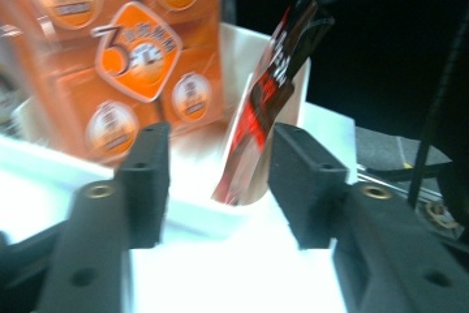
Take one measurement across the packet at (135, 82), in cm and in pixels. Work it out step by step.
Real size ~ 13.4 cm
Opposite edges: (31, 82), (222, 82)
Apparent size = 222 - 31 = 191 px
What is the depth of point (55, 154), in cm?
17.1
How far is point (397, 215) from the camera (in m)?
0.066
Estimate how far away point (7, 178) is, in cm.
21.3
